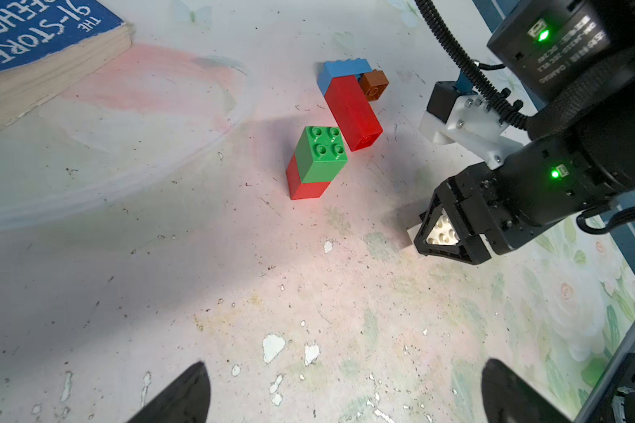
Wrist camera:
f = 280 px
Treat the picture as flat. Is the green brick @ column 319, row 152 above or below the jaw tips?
above
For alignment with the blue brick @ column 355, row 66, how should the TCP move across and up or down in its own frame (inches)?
right: 0.5 in, then up: 3.1 in
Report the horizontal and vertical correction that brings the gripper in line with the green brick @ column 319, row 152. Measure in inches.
left: 0.8 in, then up: 0.9 in
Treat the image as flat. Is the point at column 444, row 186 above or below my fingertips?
above
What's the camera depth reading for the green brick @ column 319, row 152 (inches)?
~8.8 in
